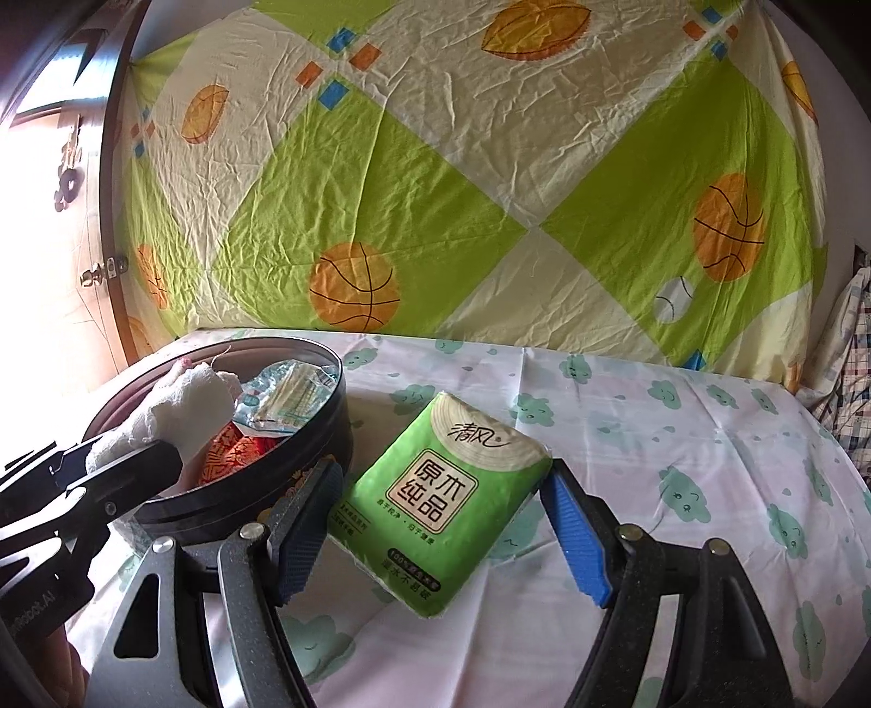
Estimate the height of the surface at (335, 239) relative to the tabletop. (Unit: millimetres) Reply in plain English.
Its height is 157 mm.
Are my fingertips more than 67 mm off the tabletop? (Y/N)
Y
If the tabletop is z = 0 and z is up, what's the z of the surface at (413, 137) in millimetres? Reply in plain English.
Its height is 288 mm.
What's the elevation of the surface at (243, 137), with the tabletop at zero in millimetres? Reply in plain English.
Its height is 358 mm.
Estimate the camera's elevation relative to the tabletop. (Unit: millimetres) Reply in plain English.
It's 182 mm up.
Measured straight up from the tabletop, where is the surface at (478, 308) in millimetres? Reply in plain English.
Its height is 53 mm.
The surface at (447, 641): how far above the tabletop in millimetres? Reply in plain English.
Its height is 0 mm.
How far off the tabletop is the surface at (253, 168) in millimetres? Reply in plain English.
Its height is 295 mm.
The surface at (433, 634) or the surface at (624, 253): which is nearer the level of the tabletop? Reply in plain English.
The surface at (433, 634) is lower.
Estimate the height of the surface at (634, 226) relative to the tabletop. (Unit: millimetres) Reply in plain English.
It's 188 mm up.
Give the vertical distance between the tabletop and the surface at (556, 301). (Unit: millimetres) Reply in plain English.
Its height is 71 mm.
